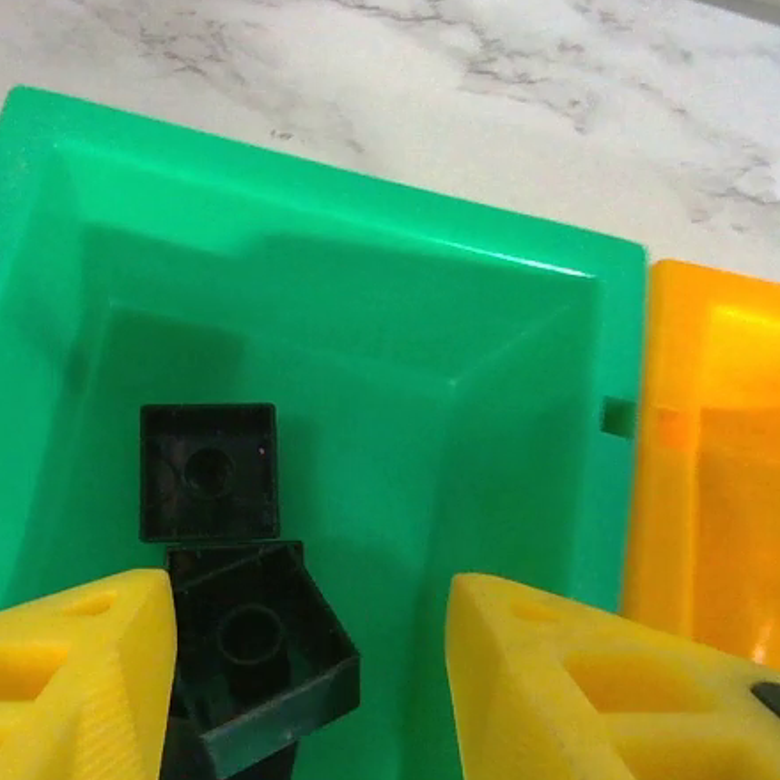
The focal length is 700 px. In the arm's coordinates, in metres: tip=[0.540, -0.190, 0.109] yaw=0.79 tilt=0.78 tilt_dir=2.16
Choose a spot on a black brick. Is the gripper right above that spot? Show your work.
Black brick: pixel (259, 651)
Spot straight below the gripper: (265, 592)
Offset right in the image ≈ -0.002 m
Offset up in the image ≈ -0.012 m
Image right, in the arm's axes = (cos(yaw), sin(yaw)) = (cos(0.79), sin(0.79)) = (0.704, 0.710)
Image up, in the arm's axes = (-sin(yaw), cos(yaw)) = (-0.710, 0.704)
Move = offset right × image right + offset up × image up = -0.002 × (0.704, 0.710) + (-0.012) × (-0.710, 0.704) = (0.007, -0.010) m
Target = tip + move = (0.540, -0.190) + (0.007, -0.010) = (0.547, -0.200) m
Length of the move = √(0.007² + (-0.010)²) = 0.012 m
Lined up (within 0.02 m)? 0.012 < 0.02, so yes
